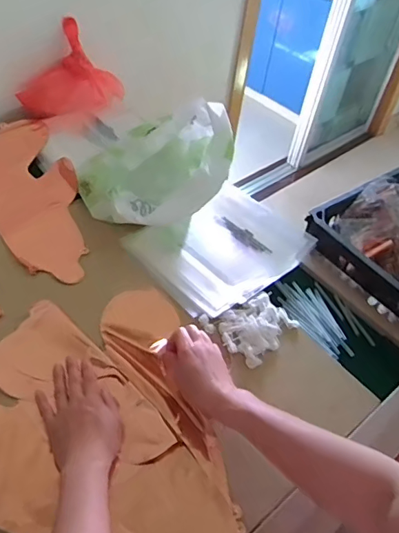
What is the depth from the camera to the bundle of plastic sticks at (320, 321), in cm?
75.6
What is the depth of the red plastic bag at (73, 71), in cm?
103.0
